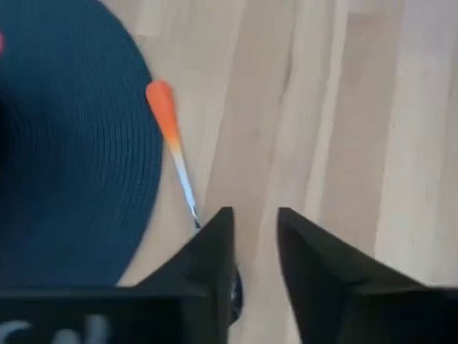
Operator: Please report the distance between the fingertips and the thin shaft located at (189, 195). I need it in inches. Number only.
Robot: 5
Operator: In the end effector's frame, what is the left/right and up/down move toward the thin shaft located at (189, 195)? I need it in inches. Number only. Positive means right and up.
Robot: -1, -2
